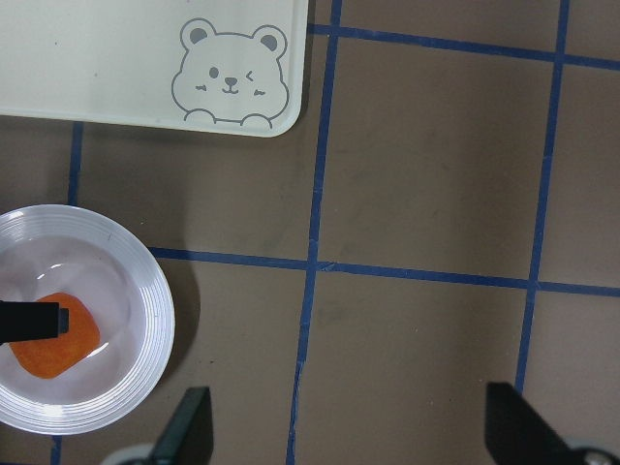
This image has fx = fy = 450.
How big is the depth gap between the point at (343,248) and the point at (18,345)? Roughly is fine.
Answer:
8 centimetres
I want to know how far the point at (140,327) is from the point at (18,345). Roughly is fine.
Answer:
10 centimetres
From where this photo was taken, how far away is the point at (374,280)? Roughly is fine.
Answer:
47 centimetres
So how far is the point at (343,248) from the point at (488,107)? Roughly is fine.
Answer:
21 centimetres
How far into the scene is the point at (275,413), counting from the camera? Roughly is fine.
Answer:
48 centimetres
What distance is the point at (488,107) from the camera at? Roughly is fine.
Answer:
47 centimetres
